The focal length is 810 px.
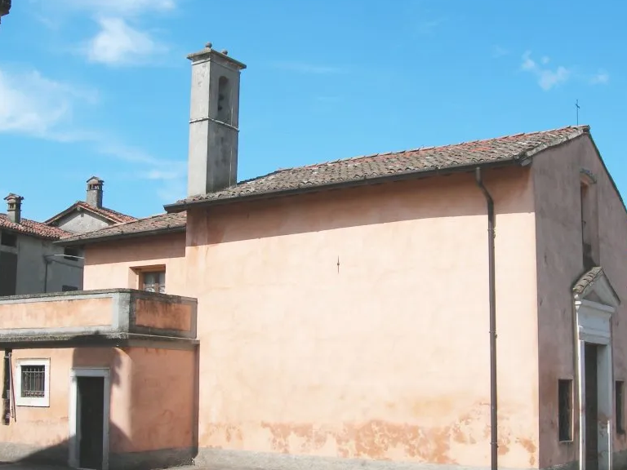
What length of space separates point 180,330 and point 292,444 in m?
3.60

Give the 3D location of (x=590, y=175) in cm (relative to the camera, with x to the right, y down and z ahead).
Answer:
(595, -129, 1739)

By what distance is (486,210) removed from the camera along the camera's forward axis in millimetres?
14566

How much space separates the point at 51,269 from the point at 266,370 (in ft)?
68.3

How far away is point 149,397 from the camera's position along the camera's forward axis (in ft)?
54.4

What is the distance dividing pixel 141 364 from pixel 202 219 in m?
3.63

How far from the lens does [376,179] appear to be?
50.3 feet

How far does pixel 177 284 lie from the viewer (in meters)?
18.8

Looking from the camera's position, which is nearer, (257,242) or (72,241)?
(257,242)

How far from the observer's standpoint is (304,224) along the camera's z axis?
54.8 ft

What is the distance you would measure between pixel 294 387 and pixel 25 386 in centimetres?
610

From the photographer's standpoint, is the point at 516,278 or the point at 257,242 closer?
the point at 516,278

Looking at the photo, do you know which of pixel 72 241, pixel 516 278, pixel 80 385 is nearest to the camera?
pixel 516 278

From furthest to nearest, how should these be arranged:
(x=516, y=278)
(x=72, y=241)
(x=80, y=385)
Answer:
(x=72, y=241), (x=80, y=385), (x=516, y=278)

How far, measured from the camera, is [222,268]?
17812 mm

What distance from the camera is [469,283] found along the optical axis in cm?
1453

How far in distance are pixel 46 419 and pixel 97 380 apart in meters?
1.71

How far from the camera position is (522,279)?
14057 millimetres

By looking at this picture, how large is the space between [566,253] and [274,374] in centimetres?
628

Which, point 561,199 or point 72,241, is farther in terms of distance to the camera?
point 72,241

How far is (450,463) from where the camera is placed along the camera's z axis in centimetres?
1406

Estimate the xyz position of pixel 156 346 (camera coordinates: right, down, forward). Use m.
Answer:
(-3.26, 2.31, 16.81)

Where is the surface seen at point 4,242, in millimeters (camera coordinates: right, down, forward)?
(-12370, 315, 32685)
